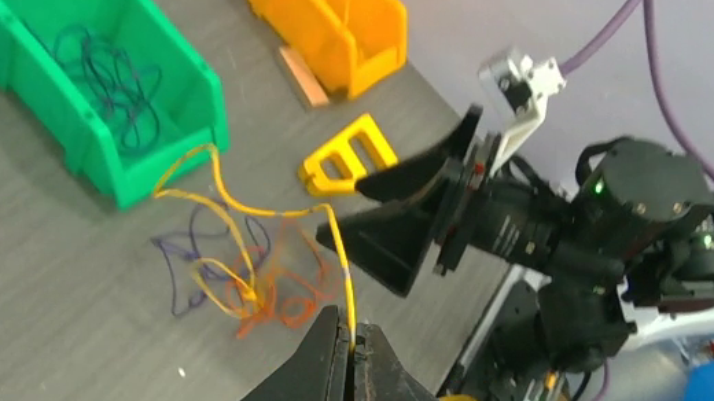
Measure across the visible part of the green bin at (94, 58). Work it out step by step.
Real span ≈ 13.0 cm
Opposite edges: (38, 117), (161, 14)
Apparent span = √((161 - 38)² + (117 - 14)²) = 160 px
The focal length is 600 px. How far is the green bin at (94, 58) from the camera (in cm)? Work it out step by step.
Distance from the camera = focal length × real span / apparent span = 600 × 13.0 / 160 = 48.8 cm
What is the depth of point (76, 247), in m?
0.457
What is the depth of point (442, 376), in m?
0.601
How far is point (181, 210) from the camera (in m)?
0.519
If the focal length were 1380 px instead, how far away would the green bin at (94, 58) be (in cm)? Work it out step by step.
Distance from the camera = focal length × real span / apparent span = 1380 × 13.0 / 160 = 112.1 cm
